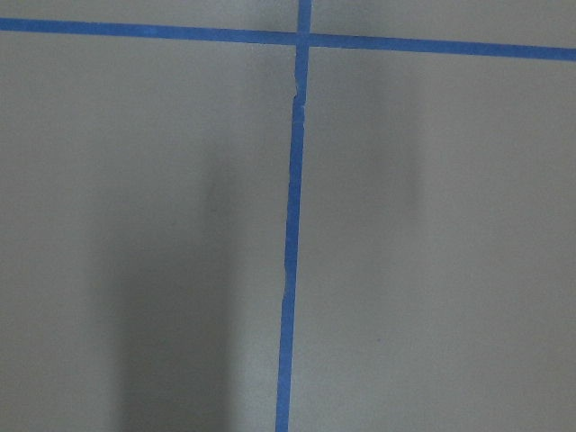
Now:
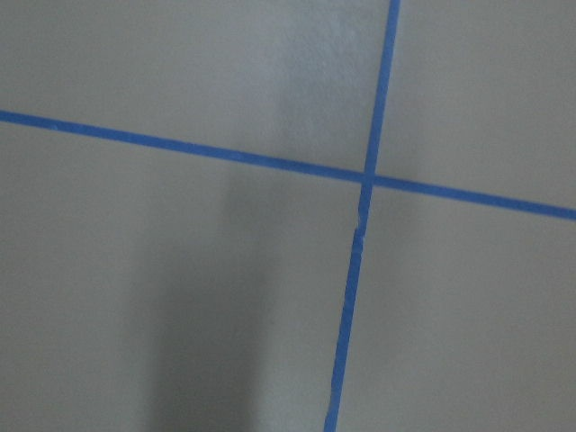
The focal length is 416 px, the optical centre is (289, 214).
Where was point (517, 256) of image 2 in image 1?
[476, 104]
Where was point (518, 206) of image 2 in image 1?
[473, 49]
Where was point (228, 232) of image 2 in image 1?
[153, 119]
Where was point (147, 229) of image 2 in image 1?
[63, 128]
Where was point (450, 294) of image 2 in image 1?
[405, 156]
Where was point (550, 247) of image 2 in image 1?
[511, 90]
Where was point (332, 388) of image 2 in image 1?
[289, 270]
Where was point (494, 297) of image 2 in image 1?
[454, 153]
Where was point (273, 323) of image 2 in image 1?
[216, 211]
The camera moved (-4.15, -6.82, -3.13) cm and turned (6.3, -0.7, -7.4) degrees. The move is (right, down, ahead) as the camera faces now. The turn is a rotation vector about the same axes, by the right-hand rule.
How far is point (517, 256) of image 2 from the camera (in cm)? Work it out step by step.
In image 1: (476, 104)
Lens distortion: small
Without the rotation = (476, 104) rotated by (-6.3, 0.7, 7.4) degrees = (488, 176)
Shift in y = 176 − 256 = -80 px
Pixels from centre = 176 − 214 = -38 px
Depth = (focal length × move down − pixels from centre × move ahead) ÷ shift = (416 × (-6.82) − (-38) × (-3.13)) ÷ (-80) = (-2837.12 − 118.94) ÷ (-80) = -2956.06 ÷ (-80) = 37.0 cm
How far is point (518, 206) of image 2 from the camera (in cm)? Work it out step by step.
In image 1: (473, 49)
Lens distortion: small
Without the rotation = (473, 49) rotated by (-6.3, 0.7, 7.4) degrees = (489, 123)
Shift in y = 123 − 206 = -83 px
Pixels from centre = 123 − 214 = -91 px
Depth = (focal length × move down − pixels from centre × move ahead) ÷ shift = (416 × (-6.82) − (-91) × (-3.13)) ÷ (-83) = (-2837.12 − 284.83) ÷ (-83) = -3121.95 ÷ (-83) = 37.6 cm
